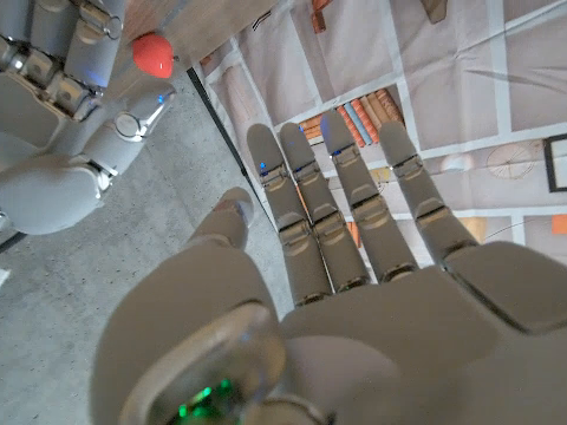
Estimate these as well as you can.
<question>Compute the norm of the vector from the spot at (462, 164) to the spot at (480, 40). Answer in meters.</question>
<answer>Somewhere around 0.196 m.</answer>
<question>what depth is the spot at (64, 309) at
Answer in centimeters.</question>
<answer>About 74.6 cm.</answer>
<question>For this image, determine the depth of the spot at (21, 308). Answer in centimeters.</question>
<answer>Maybe 69.3 cm.</answer>
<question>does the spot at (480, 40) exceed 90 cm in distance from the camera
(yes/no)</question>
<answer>No</answer>
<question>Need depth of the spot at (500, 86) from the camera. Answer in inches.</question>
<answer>Somewhere near 16.2 in.</answer>
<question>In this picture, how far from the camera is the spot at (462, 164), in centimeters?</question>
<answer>Approximately 50.2 cm.</answer>
